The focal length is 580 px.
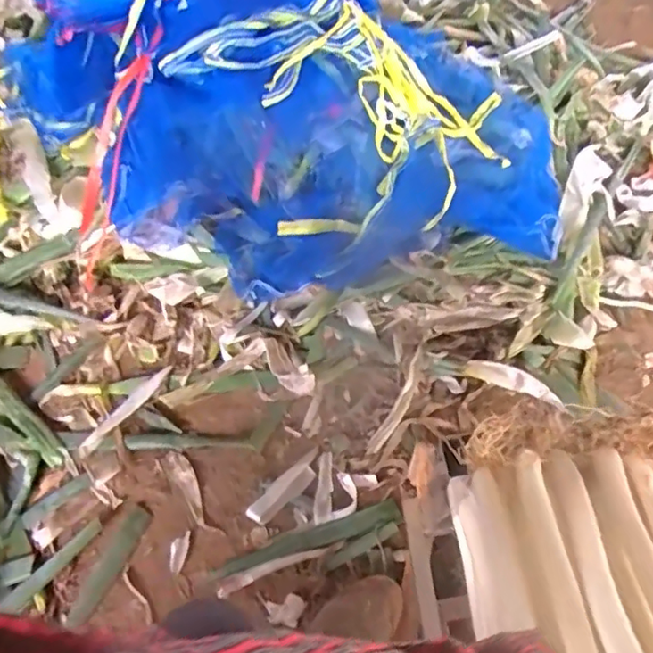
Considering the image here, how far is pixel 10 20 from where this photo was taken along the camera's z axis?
1236 millimetres

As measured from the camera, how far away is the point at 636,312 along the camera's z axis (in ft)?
3.372

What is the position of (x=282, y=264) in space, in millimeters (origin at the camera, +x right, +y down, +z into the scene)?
(-78, -111, 1070)

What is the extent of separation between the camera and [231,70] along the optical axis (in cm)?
97.0

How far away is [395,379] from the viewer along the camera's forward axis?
0.963 m

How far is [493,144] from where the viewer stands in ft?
3.484

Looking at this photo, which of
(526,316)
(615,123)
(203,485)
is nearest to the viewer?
(203,485)

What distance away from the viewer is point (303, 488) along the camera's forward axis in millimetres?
861

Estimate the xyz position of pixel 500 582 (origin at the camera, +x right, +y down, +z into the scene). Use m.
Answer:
(0.171, 0.250, 0.548)

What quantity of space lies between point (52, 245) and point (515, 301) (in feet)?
2.742

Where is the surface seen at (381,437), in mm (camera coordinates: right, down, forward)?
(87, 174, 898)

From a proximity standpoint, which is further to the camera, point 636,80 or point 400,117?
point 636,80

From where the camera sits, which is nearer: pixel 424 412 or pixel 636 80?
pixel 424 412

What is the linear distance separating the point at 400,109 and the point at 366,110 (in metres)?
0.061

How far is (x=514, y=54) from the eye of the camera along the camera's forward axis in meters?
1.275

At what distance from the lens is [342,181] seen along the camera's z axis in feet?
3.540

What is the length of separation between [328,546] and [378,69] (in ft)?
2.582

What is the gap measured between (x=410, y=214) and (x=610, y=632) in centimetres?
75.1

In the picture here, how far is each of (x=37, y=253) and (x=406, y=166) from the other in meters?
0.681

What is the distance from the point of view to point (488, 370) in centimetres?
94.6

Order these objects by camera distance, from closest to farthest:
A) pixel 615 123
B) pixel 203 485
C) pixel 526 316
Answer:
pixel 203 485
pixel 526 316
pixel 615 123

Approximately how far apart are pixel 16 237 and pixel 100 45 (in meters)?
0.372
